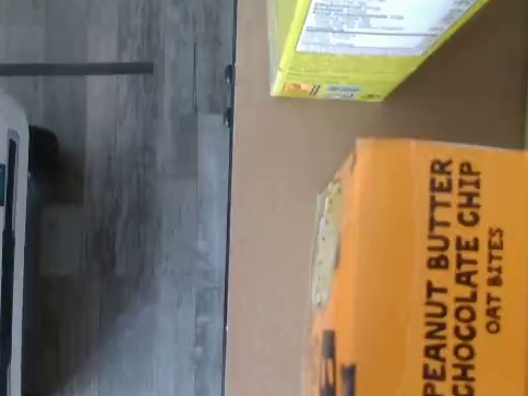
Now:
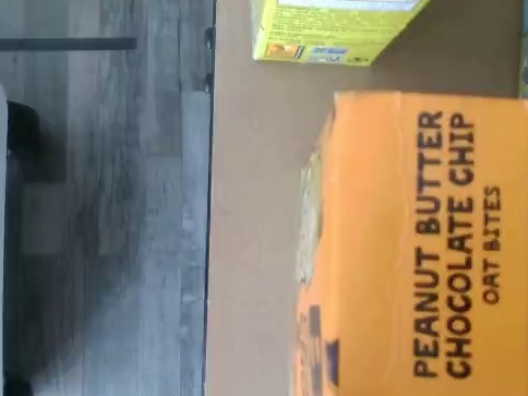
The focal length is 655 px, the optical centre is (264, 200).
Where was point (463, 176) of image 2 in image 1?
[470, 218]
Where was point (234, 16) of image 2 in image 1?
[252, 56]
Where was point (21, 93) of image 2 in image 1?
[40, 116]
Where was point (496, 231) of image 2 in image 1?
[499, 269]
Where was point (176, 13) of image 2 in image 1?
[192, 39]
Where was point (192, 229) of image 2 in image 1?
[207, 250]
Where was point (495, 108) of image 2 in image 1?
[497, 160]
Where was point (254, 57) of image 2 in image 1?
[272, 93]
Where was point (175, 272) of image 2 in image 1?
[189, 292]
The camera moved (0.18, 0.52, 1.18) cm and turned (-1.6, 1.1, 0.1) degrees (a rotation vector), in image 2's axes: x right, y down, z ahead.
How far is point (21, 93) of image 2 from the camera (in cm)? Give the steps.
Match in image 1: (40, 116)
Lens distortion: small
Corrected for the turn = (40, 116) rotated by (1.6, -1.1, -0.1) degrees = (25, 97)
Shift in x = 25 - 21 = 4 px, too small to triangulate
Estimated depth ~ 99.7 cm
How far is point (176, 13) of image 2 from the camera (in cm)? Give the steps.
Match in image 1: (192, 39)
Lens distortion: small
Corrected for the turn = (192, 39) rotated by (1.6, -1.1, -0.1) degrees = (178, 19)
Shift in y = 19 - 13 = 6 px, too small to triangulate
Estimated depth ~ 100.6 cm
